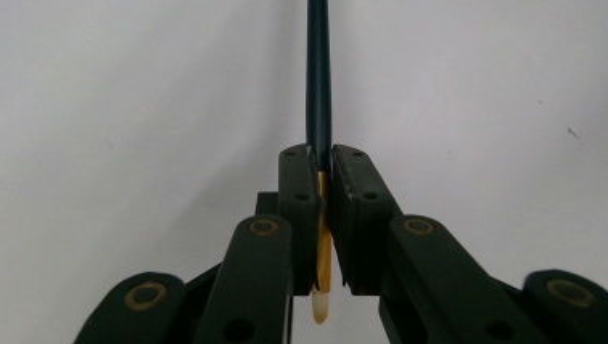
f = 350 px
1. Give an estimate of the distance between the spot at pixel x=525, y=169 and the spot at pixel x=446, y=245. (Unit: metres) Roughly is fine.
0.10
2. The spot at pixel x=65, y=261 or the spot at pixel x=539, y=26, which one's closer?
spot at pixel x=65, y=261
3. Calculate the distance from the spot at pixel x=65, y=261 to the spot at pixel x=147, y=103. (Unit: metres) Roughly is fine.
0.07
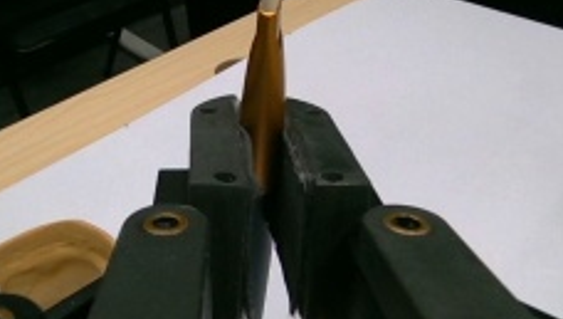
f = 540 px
4. Give an estimate of the distance between the spot at pixel x=25, y=233 and the spot at pixel x=85, y=75. (Unit: metres) Roughly is fine.
1.60
5. The spot at pixel x=85, y=75 or the spot at pixel x=107, y=107, which one's closer?
spot at pixel x=107, y=107
6. Calculate the distance from the spot at pixel x=196, y=241 to the spot at pixel x=107, y=107. (Unit: metres) Roughly is fine.
0.44
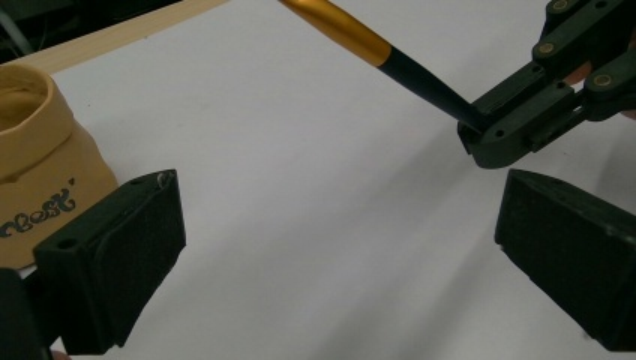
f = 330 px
7. Give an estimate of the distance between the spot at pixel x=579, y=342 and the spot at pixel x=209, y=137. (Unit: metres) Roughly is fine.
0.25
8. The spot at pixel x=612, y=170 or the spot at pixel x=579, y=342, which one's closer?
spot at pixel x=579, y=342
9. Calculate the distance from the spot at pixel x=287, y=209 to the spot at pixel x=228, y=263. (Unit: metres) Roughly is fine.
0.05
